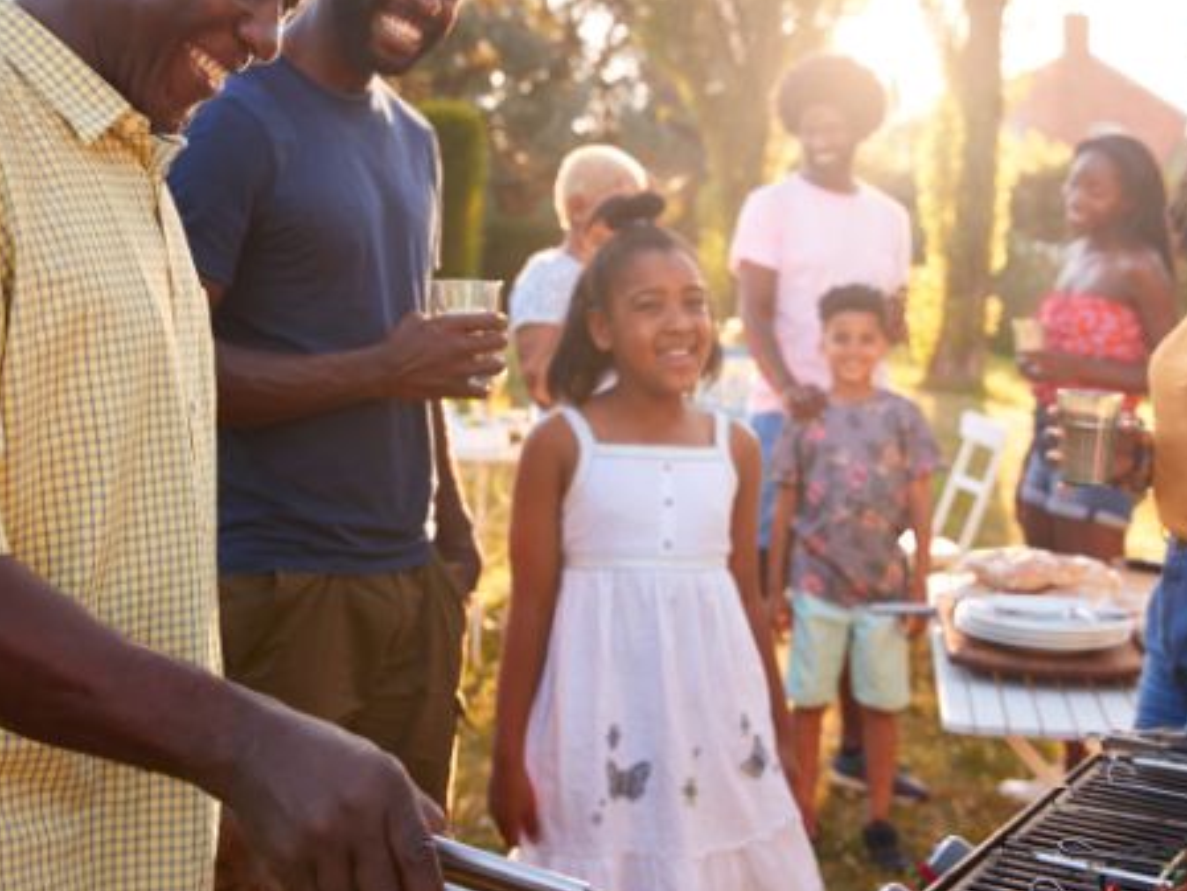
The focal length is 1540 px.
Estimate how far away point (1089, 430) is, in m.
3.145
